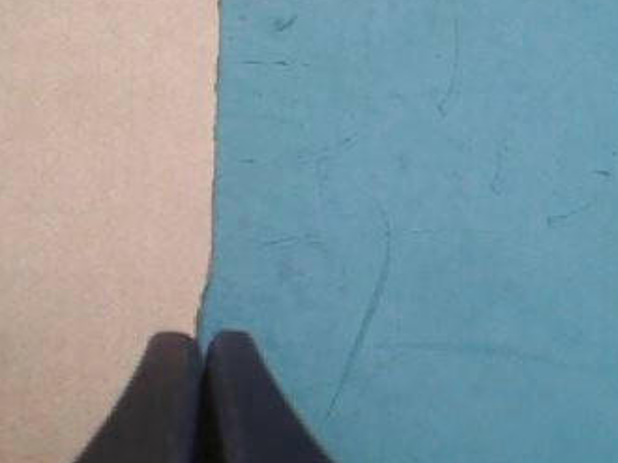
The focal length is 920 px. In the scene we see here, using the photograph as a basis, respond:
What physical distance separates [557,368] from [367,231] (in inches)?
2.07

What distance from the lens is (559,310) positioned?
23.1cm

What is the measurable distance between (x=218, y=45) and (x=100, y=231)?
6.0 centimetres

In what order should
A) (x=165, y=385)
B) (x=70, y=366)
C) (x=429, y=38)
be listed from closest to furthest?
(x=165, y=385) < (x=70, y=366) < (x=429, y=38)

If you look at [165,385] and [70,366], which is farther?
[70,366]

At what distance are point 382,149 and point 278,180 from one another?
0.028 m

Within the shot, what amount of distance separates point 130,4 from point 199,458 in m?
0.136

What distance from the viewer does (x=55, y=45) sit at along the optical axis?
0.203 meters

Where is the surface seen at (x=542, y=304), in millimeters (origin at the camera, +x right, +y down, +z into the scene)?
(54, 17, 230)

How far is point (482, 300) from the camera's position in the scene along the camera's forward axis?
0.748 feet

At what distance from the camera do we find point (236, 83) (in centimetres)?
22.8

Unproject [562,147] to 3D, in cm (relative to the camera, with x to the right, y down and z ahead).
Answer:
(6.2, -2.1, 23.9)

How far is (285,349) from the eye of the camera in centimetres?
21.8

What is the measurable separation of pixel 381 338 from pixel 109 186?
73 millimetres

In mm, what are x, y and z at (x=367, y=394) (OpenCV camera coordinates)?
(13, 37, 220)

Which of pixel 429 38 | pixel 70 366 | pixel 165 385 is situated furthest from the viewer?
pixel 429 38

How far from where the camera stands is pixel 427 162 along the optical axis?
0.233 metres

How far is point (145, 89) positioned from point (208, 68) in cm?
2.0

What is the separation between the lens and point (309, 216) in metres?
0.225

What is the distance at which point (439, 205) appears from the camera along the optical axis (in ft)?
0.758

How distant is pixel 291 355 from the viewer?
0.218 metres

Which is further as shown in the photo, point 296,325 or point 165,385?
point 296,325
